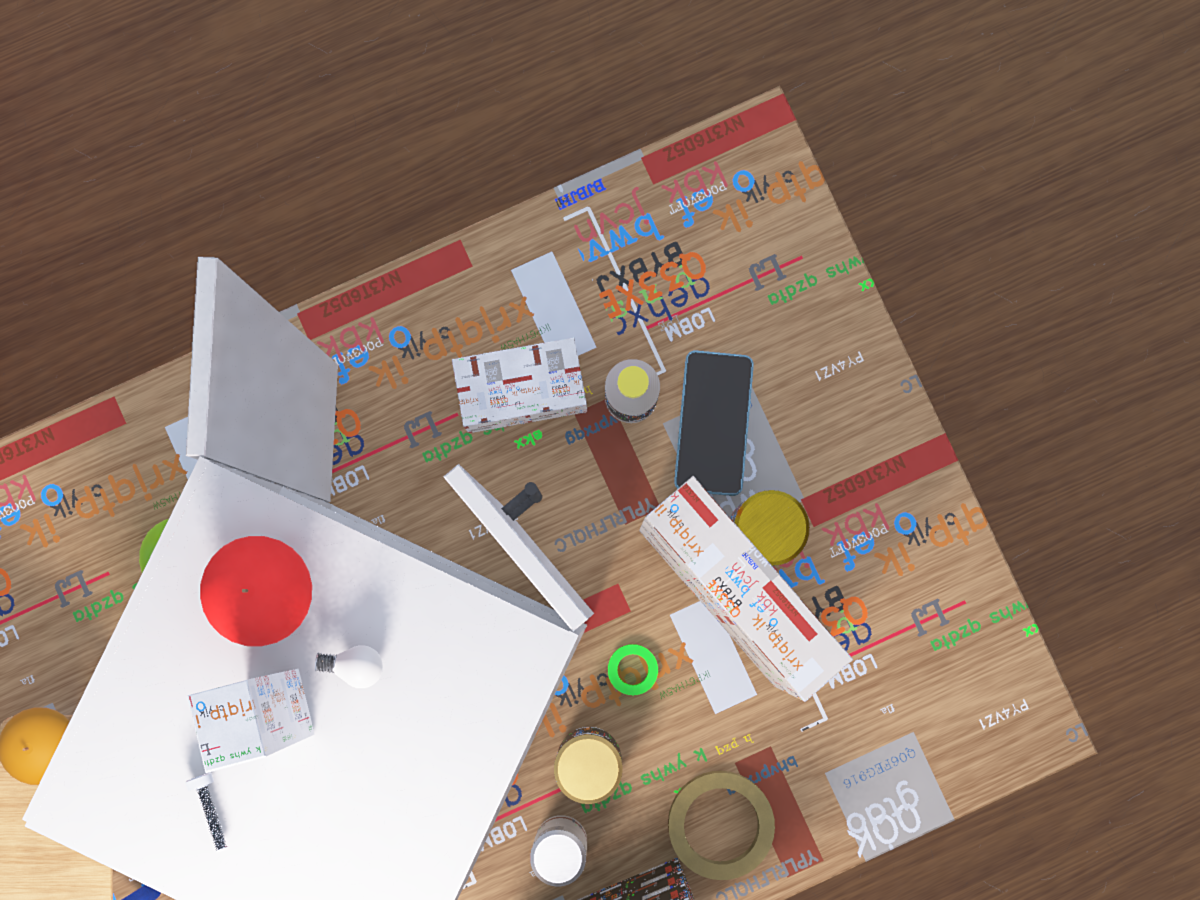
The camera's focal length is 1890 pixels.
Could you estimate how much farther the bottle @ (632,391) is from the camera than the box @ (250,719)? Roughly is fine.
Around 2 feet
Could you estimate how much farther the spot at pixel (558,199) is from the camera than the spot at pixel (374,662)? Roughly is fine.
Around 2 feet
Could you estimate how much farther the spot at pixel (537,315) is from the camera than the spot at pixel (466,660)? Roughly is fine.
Around 2 feet
